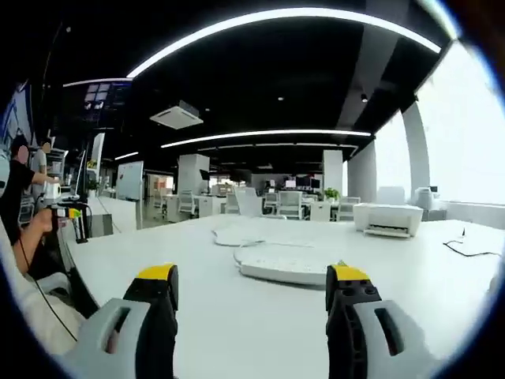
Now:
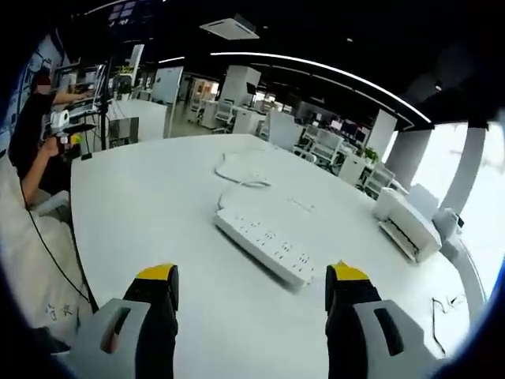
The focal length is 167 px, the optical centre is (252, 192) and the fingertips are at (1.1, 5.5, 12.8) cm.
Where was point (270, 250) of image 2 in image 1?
[299, 270]
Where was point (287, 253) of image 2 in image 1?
[312, 267]
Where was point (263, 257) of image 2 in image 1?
[297, 277]
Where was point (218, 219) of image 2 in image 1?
[245, 267]
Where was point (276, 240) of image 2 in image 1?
[299, 264]
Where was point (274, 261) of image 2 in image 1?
[307, 274]
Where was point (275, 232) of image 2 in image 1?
[296, 260]
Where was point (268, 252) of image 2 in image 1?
[299, 270]
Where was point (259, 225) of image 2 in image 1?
[280, 260]
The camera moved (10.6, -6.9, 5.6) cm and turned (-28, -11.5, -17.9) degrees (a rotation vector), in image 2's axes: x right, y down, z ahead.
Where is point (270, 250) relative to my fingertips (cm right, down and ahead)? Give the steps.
In image 1: (299, 270)
Lens distortion: too large to triangulate
Depth ~ 28.7 cm
Right of the camera ~ 3.3 cm
Down from the camera ~ 10.6 cm
Offset = (right, down, depth) - fingertips = (3.3, 10.6, 28.7) - (1.1, 5.5, 12.8) = (2.2, 5.1, 15.9) cm
Between the fingers? no
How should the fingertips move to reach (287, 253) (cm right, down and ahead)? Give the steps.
In image 1: (312, 267)
Lens distortion: too large to triangulate
Depth ~ 29.1 cm
Right of the camera ~ 6.6 cm
Down from the camera ~ 11.4 cm
Offset = (right, down, depth) - fingertips = (6.6, 11.4, 29.1) - (1.1, 5.5, 12.8) = (5.5, 5.9, 16.3) cm
Between the fingers? no
